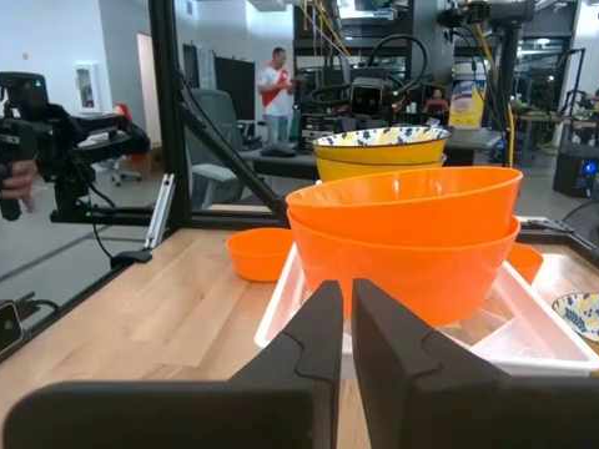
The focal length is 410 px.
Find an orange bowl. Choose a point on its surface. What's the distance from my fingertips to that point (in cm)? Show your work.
Where the fingertips would meet: at (347, 296), depth ≈ 10.9 cm
Orange bowl: at (432, 206), depth ≈ 15.8 cm
Ahead = object depth - fingertip depth = 15.8 - 10.9 = 4.9 cm
Right of the fingertips ≈ 3.8 cm
Down from the fingertips ≈ -2.7 cm
Straight-line distance = √(ahead² + right² + down²) = √(4.9² + 3.8² + (-2.7)²) = 6.8 cm
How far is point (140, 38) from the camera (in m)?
5.16
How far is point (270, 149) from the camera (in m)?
1.31
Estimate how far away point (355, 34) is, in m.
5.10
